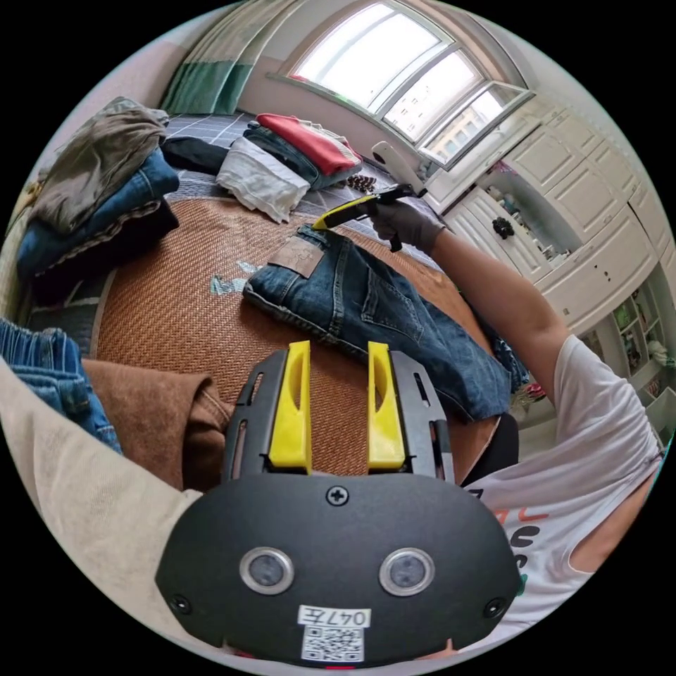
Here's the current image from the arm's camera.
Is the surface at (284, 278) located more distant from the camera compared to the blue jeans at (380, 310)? no
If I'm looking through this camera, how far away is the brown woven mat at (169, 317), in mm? about 236 millimetres
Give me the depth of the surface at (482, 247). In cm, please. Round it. about 183 centimetres
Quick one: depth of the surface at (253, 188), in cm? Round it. about 43 centimetres
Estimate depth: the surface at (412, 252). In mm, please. about 991 millimetres
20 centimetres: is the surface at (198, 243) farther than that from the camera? yes
